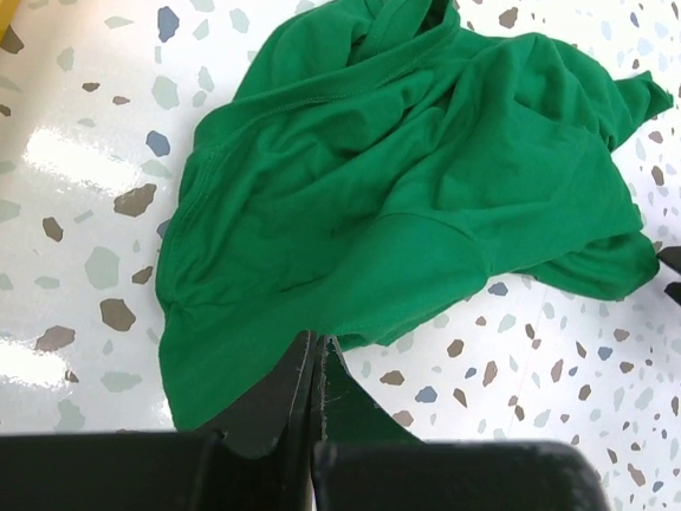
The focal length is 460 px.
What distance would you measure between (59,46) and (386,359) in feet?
0.904

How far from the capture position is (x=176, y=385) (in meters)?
0.242

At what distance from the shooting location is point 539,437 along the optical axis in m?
0.376

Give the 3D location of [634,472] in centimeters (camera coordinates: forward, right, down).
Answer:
(41.7, 27.4, 20.2)

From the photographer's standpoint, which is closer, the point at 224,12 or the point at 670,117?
the point at 224,12

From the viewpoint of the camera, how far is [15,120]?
9.76 inches

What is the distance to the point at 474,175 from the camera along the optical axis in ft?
0.931

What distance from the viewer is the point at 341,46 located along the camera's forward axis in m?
0.280

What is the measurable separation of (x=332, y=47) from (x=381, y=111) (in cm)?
4.8

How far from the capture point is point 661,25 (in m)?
0.456

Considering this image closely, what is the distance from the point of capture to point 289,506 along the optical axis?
0.201ft

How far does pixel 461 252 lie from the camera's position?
263mm

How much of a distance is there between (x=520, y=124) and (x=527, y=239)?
0.074 m

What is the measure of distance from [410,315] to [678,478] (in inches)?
15.83

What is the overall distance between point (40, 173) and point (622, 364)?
478mm

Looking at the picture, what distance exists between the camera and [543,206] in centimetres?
29.9

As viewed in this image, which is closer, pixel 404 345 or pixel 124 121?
pixel 124 121

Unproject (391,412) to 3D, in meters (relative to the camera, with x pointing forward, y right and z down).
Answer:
(0.325, 0.037, 0.112)

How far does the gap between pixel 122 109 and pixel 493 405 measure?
13.10 inches

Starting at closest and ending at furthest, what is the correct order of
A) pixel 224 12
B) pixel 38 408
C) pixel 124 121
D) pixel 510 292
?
pixel 38 408, pixel 124 121, pixel 224 12, pixel 510 292

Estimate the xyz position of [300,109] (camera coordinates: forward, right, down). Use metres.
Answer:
(0.277, -0.024, -0.087)

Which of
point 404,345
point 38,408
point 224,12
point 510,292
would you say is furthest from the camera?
point 510,292

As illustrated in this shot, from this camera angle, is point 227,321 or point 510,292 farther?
point 510,292
